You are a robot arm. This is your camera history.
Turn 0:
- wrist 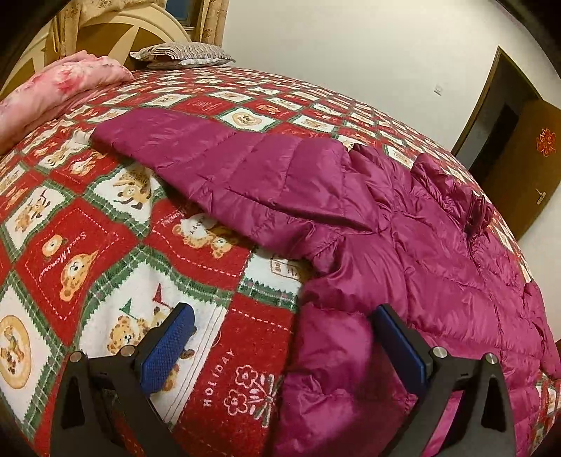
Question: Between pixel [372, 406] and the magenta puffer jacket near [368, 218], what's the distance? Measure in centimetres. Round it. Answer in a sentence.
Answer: distance from pixel [372, 406] to the magenta puffer jacket near [368, 218] is roughly 13 centimeters

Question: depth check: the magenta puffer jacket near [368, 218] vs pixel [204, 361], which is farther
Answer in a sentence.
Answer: Comparing the magenta puffer jacket near [368, 218] with pixel [204, 361], the object at greater depth is the magenta puffer jacket near [368, 218].

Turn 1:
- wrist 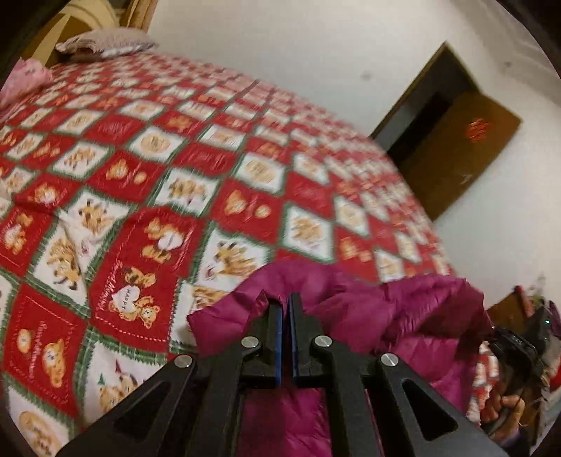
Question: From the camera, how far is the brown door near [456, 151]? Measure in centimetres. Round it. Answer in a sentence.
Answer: Relative to the camera, the brown door near [456, 151] sits at a depth of 165 centimeters.

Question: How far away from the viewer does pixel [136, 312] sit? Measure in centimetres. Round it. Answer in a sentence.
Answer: The photo places pixel [136, 312] at a depth of 15 centimeters.

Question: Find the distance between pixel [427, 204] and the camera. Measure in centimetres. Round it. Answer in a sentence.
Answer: The camera is separated from pixel [427, 204] by 199 centimeters.

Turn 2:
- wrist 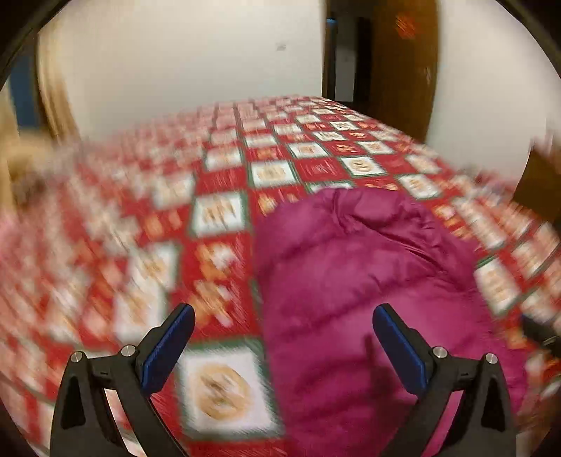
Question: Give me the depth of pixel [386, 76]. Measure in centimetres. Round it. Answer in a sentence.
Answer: The depth at pixel [386, 76] is 180 centimeters.

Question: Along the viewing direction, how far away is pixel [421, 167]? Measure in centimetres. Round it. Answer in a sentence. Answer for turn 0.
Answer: Looking through the camera, pixel [421, 167] is about 27 centimeters away.

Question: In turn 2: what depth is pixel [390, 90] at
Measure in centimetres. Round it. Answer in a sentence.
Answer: Pixel [390, 90] is at a depth of 186 centimeters.

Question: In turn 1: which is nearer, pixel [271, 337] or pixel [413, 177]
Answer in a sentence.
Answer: Looking at pixel [271, 337] and pixel [413, 177], the camera sits closer to pixel [271, 337].

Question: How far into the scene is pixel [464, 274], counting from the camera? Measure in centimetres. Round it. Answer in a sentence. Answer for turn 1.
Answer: Pixel [464, 274] is at a depth of 145 centimeters.

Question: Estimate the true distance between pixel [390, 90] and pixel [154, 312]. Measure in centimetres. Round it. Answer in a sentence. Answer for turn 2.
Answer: Taking depth into account, pixel [390, 90] and pixel [154, 312] are 285 centimeters apart.

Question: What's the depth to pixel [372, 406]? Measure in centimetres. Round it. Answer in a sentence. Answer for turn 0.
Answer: Relative to the camera, pixel [372, 406] sits at a depth of 7 centimeters.

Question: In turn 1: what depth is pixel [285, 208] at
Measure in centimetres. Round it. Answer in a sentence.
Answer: Pixel [285, 208] lies at roughly 32 centimeters from the camera.

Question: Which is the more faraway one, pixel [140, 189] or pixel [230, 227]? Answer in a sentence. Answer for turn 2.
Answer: Looking at pixel [140, 189] and pixel [230, 227], the one further back is pixel [140, 189].

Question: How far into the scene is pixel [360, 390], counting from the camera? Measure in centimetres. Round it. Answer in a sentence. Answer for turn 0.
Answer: The camera's distance to pixel [360, 390] comes out to 8 centimeters.

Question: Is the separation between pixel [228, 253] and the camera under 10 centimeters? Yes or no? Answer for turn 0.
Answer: no

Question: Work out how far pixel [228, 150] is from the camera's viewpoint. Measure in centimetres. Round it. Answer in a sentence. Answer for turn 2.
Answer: Pixel [228, 150] sits 46 centimeters from the camera.

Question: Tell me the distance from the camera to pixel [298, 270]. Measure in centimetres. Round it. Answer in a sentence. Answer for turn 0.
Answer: Seen from the camera, pixel [298, 270] lies at a depth of 14 centimeters.

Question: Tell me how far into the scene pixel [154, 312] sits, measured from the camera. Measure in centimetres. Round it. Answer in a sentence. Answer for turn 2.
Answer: The range from the camera to pixel [154, 312] is 20 centimeters.

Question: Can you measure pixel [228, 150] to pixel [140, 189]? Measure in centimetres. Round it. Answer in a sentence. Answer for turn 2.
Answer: Measured in 3D, the distance from pixel [228, 150] to pixel [140, 189] is 22 centimeters.

